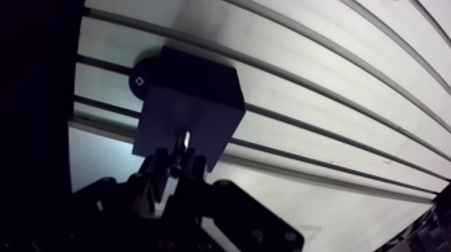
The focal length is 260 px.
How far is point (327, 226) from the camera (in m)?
0.455
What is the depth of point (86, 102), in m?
0.257
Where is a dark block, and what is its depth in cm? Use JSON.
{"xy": [194, 100], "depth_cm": 18.4}
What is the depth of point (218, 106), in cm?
18.9
